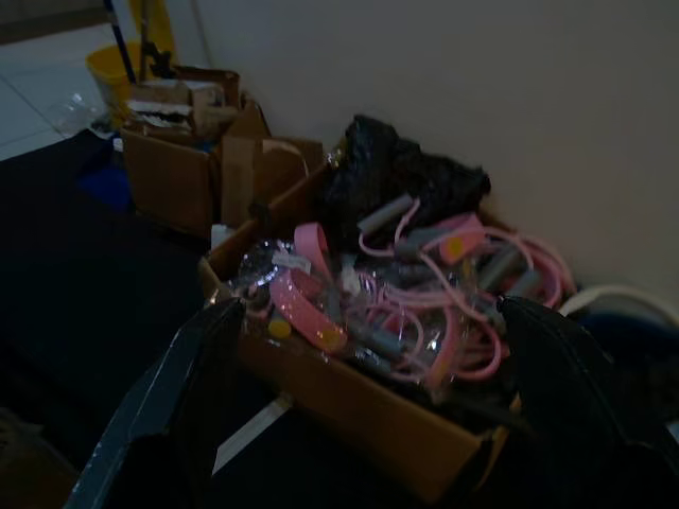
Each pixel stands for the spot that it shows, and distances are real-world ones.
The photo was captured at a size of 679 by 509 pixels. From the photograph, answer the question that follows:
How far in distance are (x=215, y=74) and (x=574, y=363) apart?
1087 mm

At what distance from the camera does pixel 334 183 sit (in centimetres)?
75.4

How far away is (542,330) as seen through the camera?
9.0 centimetres

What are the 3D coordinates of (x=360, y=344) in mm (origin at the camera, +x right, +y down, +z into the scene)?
(26, 123, 570)

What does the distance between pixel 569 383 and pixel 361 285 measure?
0.55 metres

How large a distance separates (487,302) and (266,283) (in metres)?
0.29

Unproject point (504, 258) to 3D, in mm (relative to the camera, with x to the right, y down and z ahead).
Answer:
(230, 11, 606)

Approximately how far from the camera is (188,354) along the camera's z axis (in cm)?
7.8

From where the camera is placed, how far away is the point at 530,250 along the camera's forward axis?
64.2 cm

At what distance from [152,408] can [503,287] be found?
1.933 feet

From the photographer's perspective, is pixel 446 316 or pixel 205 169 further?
pixel 205 169

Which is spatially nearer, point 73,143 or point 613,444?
point 613,444

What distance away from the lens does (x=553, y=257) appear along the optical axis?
0.68m

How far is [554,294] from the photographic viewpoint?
1.919 feet

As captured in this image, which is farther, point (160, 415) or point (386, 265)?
point (386, 265)

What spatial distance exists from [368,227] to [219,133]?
0.48 m

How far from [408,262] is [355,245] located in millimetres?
99

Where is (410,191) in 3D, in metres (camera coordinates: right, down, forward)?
(0.114, -0.097, 0.710)

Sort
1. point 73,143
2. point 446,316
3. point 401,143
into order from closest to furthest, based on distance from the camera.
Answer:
point 446,316 → point 401,143 → point 73,143

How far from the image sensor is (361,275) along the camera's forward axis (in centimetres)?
64.0

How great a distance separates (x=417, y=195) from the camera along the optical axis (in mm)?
704

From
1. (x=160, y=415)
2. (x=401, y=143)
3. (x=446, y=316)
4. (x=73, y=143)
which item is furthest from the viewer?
(x=73, y=143)

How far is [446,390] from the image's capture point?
0.52 metres
